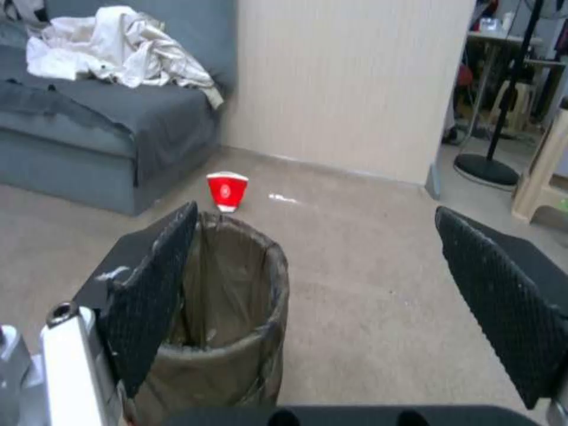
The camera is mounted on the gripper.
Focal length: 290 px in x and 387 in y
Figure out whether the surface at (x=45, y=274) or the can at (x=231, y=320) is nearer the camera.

The can at (x=231, y=320).

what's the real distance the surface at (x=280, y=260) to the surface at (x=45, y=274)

684 mm.

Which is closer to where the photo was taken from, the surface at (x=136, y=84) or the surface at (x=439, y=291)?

The surface at (x=439, y=291).

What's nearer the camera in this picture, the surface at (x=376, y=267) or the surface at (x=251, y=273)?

The surface at (x=251, y=273).

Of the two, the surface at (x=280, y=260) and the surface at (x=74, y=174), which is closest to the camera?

The surface at (x=280, y=260).

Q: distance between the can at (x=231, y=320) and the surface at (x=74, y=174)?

791 mm.

